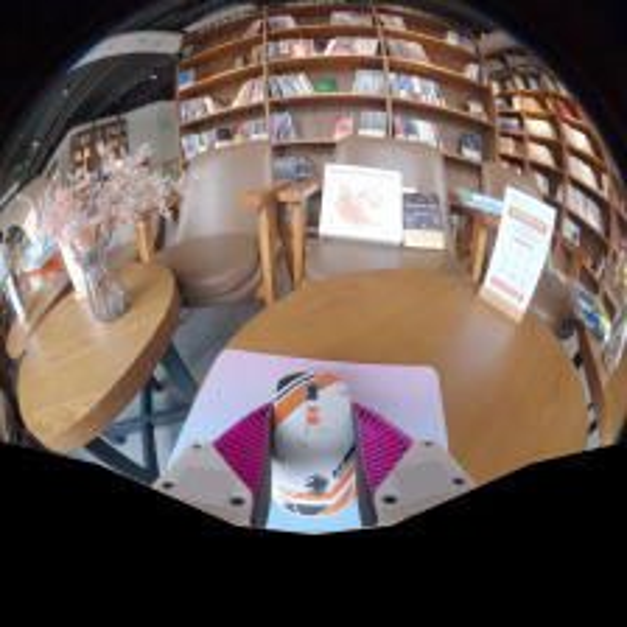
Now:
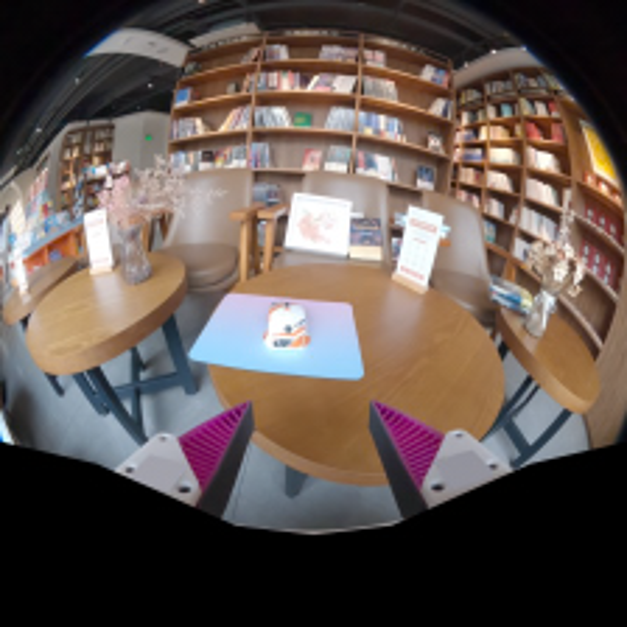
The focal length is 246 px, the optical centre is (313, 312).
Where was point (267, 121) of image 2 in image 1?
[285, 91]
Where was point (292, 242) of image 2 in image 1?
[329, 227]
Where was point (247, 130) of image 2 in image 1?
[264, 101]
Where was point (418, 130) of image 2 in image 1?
[455, 94]
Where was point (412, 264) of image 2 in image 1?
[509, 276]
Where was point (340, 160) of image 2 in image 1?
[375, 127]
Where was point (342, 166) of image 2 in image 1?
[379, 133]
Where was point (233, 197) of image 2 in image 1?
[251, 176]
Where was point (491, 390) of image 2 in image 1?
out of view
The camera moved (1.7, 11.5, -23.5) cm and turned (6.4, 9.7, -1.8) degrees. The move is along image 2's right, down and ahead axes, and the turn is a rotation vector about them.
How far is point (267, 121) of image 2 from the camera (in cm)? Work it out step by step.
In image 1: (285, 91)
Lens distortion: too large to triangulate
Depth by eye: about 153.1 cm
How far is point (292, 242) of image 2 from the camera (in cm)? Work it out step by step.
In image 1: (329, 227)
Lens distortion: small
With the camera's turn undone = (329, 227) rotated by (-6.4, -9.7, 1.8) degrees = (290, 256)
Disparity in y = 256 - 242 = 14 px
Pixels from centre = 256 - 312 = -56 px
Depth = (focal length * move down - pixels from centre * move ahead) / disparity = (246 * 11.5 - (-56) * (-23.5)) / 14 = (2829 - 1316) / 14 = 1513 / 14 = 108.1 cm
